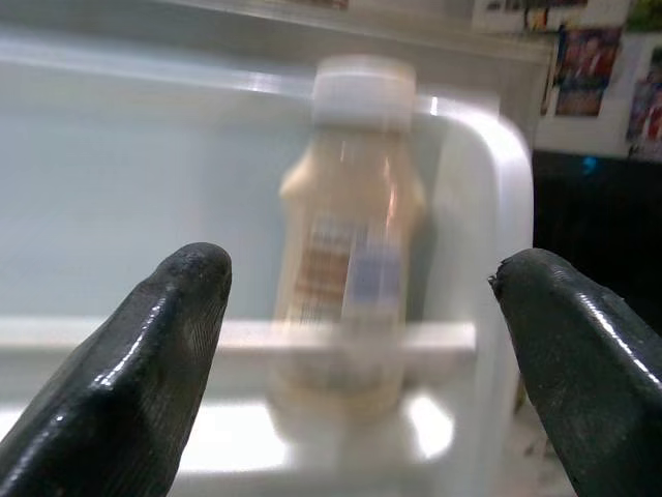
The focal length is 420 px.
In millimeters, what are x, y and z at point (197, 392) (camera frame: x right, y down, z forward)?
(-25, 27, 77)

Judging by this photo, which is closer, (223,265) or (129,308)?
(129,308)

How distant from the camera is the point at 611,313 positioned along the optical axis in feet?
0.229

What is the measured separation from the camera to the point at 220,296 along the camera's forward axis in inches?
3.61

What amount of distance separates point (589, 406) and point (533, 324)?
0.018m

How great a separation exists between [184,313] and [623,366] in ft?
0.227

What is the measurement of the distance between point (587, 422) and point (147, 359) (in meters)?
0.071

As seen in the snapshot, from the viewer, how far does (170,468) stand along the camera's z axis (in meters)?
0.070

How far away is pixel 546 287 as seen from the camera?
0.080 m

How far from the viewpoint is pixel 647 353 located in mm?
63

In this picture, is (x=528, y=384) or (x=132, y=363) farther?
(x=528, y=384)

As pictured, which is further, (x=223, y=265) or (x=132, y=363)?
(x=223, y=265)

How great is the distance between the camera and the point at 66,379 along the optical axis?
59 mm

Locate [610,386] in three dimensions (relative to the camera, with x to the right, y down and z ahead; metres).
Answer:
(0.043, 0.022, 0.065)

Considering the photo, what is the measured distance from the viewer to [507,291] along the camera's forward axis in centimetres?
9.6

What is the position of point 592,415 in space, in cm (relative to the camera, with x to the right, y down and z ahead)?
(4.3, 2.8, 6.9)

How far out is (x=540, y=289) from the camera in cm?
8.1

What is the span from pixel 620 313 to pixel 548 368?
0.055 feet

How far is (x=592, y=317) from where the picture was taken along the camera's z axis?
7.0cm
